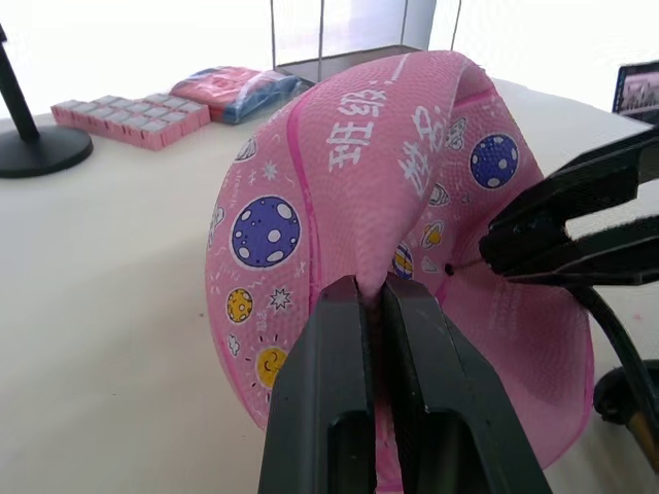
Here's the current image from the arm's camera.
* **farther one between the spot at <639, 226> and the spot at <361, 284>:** the spot at <639, 226>
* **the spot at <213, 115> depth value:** 49 cm
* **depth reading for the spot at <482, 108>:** 18 cm
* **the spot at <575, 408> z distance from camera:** 14 cm
